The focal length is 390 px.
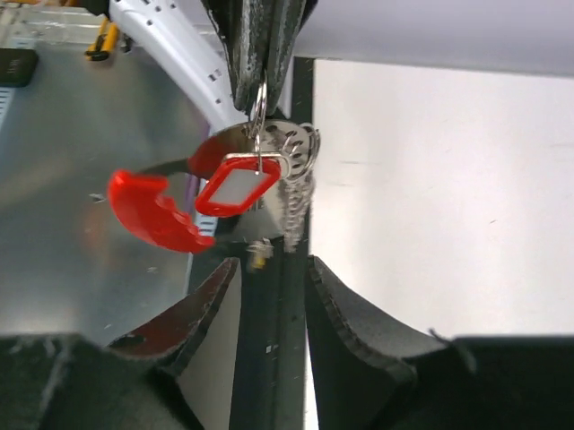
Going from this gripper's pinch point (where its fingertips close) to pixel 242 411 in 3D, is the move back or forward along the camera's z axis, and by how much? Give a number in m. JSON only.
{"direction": "forward", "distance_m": 0.318}

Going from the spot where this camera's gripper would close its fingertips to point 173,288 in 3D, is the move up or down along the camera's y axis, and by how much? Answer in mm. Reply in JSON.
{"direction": "down", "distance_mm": 80}

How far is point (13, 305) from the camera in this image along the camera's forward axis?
0.49m

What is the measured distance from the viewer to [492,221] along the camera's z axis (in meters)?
0.58

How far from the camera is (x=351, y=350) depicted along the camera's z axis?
64 mm

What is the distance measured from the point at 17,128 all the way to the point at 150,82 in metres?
0.22

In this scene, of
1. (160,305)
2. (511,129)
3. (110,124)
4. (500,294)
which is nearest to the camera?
(160,305)

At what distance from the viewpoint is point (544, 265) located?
563 millimetres

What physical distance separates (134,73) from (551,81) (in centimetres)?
73.2

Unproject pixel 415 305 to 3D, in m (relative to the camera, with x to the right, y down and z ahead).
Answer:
(0.174, 0.124, 0.528)

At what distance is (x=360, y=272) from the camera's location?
0.54m

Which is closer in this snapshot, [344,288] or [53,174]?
[344,288]

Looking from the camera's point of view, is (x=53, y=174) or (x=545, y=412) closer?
(x=545, y=412)

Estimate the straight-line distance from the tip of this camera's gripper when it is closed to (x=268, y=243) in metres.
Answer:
0.40

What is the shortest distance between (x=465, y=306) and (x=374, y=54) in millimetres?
484

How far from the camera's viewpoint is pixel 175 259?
0.53 metres

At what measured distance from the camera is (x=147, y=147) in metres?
0.60

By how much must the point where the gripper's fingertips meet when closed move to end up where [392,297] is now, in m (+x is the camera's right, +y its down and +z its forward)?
(0.149, 0.094, 0.381)

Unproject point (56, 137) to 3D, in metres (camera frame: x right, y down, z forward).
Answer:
(-0.363, -0.122, 0.594)

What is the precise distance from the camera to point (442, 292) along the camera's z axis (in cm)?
53.8

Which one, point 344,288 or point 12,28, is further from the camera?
point 12,28

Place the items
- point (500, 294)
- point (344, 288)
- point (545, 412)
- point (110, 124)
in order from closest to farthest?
point (545, 412)
point (344, 288)
point (500, 294)
point (110, 124)

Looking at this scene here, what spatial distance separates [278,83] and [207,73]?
1.193 ft

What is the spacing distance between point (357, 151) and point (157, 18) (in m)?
0.34

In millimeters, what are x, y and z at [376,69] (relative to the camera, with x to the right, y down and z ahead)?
(156, -256, 685)

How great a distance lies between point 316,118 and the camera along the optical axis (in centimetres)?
63.6

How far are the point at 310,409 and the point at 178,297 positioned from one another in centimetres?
22.0
